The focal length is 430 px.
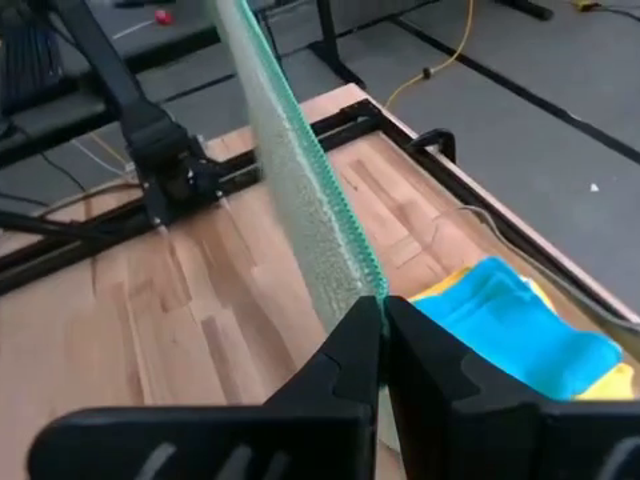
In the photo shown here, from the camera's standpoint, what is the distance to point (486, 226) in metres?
0.60

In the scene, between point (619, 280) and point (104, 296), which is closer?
point (104, 296)

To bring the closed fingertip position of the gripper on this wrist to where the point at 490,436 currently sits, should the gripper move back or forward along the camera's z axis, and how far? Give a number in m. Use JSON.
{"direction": "back", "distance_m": 0.063}

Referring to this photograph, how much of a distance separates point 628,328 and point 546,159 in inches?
66.96

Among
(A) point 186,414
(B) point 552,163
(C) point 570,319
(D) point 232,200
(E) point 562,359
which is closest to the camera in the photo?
(A) point 186,414

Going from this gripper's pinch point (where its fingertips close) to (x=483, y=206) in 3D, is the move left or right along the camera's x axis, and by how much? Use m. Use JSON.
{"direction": "right", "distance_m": 0.222}

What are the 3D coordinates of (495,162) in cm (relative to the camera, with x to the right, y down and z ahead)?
(82.7, -36.8, 198.6)

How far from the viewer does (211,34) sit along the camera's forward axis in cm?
95.0

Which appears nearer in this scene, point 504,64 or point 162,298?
point 162,298

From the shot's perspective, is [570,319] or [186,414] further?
[570,319]

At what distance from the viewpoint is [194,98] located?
112.87 inches

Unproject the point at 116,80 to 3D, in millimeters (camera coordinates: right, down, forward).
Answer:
(-280, -220, 609)

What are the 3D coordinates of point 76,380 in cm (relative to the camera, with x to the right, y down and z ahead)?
(-30.6, 17.7, 55.8)

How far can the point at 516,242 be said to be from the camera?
566 mm

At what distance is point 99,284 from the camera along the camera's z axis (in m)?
0.66

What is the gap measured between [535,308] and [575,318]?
108 millimetres

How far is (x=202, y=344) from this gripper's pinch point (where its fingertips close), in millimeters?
494

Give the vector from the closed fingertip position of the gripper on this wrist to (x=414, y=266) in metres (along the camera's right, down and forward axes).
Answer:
(0.111, 0.016, 0.470)

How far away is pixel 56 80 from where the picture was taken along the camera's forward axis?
3.168 feet

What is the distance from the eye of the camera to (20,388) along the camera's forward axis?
1.855ft

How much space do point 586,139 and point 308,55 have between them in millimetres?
1892

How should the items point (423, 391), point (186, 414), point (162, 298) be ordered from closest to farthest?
1. point (186, 414)
2. point (423, 391)
3. point (162, 298)

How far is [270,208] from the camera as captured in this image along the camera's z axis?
71.0 cm

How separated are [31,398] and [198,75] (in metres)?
2.89

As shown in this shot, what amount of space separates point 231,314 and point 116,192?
0.38m

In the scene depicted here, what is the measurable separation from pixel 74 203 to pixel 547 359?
2.621 ft

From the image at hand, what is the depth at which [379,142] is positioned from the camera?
30.44 inches
